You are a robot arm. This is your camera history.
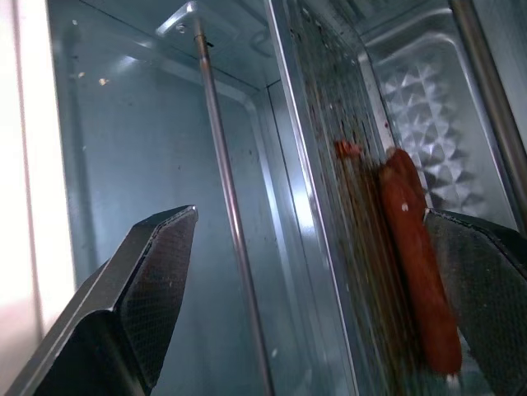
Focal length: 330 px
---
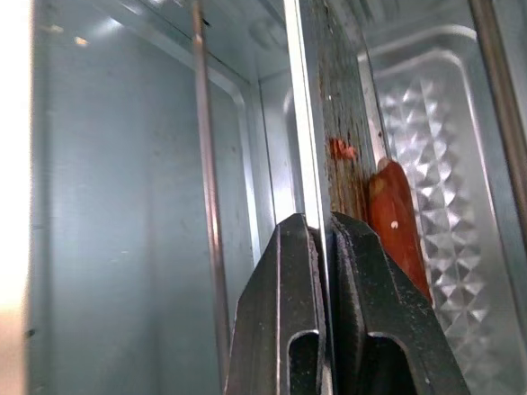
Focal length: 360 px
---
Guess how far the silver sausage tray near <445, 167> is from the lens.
0.217 m

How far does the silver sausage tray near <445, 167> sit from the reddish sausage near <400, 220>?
0.083 m

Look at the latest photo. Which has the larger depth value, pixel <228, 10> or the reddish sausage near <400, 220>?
pixel <228, 10>

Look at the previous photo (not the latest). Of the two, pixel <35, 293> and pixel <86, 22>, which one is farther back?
pixel <86, 22>

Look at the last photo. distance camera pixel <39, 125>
0.150 m

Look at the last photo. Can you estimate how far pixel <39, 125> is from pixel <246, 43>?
0.133 m

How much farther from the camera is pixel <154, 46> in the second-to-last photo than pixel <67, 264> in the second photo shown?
0.049 m

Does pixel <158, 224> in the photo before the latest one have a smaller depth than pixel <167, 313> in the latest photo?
yes

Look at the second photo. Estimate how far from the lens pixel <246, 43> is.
0.227 m

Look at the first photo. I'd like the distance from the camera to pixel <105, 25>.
0.172 m

